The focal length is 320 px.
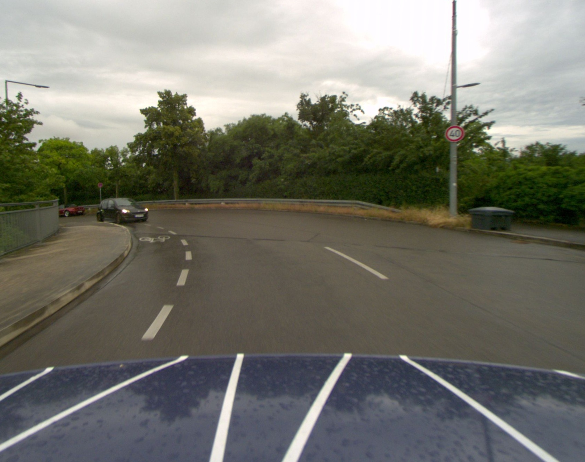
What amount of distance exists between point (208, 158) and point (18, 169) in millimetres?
17704

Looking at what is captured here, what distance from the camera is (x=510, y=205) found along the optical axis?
46.0 feet

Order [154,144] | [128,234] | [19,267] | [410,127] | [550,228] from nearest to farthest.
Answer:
[19,267]
[128,234]
[550,228]
[410,127]
[154,144]

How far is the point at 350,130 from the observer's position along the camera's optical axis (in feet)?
64.5

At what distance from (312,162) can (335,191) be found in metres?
2.67

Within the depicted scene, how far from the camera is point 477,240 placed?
35.4ft

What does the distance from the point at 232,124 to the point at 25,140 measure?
18491mm

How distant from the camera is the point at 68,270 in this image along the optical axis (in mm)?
5901

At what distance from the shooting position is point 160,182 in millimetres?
31783

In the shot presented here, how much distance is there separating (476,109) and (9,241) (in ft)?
60.0

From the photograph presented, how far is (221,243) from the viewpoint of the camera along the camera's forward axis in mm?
9970

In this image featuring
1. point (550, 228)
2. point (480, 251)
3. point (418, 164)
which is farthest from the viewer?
point (418, 164)

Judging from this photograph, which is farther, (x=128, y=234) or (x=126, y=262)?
(x=128, y=234)

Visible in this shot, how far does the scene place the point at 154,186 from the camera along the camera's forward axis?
105 feet

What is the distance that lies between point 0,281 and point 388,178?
1685 centimetres

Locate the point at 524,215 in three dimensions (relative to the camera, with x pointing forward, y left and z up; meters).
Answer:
(13.71, -8.62, 0.68)

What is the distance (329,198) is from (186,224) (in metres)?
9.98

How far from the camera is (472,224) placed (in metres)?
11.8

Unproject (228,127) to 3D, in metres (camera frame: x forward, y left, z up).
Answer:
(27.73, 5.92, 9.49)

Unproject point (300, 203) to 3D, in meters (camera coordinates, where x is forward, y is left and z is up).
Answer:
(19.98, -0.39, 1.75)

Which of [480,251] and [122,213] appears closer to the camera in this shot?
[480,251]

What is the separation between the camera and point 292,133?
27864 mm
